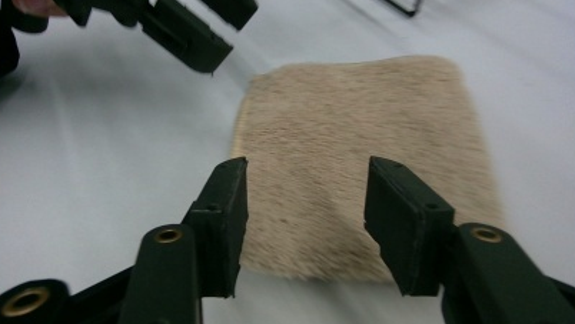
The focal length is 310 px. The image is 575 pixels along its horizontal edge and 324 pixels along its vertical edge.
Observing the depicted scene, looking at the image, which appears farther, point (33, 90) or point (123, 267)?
point (33, 90)

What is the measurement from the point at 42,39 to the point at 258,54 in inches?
7.66

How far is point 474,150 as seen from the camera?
16.0cm

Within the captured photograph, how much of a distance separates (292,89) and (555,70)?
175 mm

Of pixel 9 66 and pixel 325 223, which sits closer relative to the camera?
pixel 325 223

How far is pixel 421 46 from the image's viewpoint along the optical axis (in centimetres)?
23.0

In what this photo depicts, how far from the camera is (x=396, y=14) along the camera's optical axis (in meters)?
0.25

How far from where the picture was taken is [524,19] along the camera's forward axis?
241 mm

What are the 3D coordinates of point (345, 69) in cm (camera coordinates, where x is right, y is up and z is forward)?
(3.9, 6.2, 20.8)

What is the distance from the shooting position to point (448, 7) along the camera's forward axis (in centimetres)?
25.5

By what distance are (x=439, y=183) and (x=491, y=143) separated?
5.5 cm

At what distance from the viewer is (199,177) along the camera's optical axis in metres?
0.18

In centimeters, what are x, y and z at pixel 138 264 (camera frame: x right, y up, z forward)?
(-2.9, -2.0, 5.9)

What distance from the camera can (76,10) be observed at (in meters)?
0.14

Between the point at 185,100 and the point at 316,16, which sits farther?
the point at 316,16

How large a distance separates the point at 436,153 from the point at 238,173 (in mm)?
115

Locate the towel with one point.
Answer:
(358, 146)

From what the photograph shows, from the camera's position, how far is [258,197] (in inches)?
6.32
